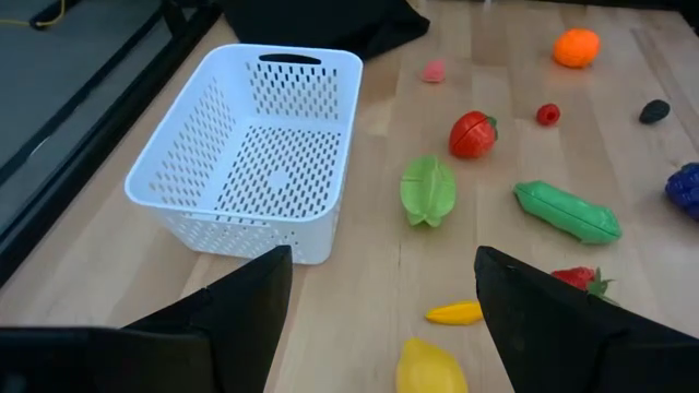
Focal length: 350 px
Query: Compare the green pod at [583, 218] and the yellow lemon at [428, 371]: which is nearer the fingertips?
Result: Should be the yellow lemon.
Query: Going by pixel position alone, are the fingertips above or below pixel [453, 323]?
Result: The fingertips appear above pixel [453, 323] in the photo.
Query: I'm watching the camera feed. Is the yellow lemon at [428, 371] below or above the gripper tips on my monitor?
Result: In the photo, the yellow lemon at [428, 371] is below the gripper tips.
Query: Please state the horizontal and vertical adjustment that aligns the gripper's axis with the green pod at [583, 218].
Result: The gripper should go 184 mm to the right and 60 mm down.
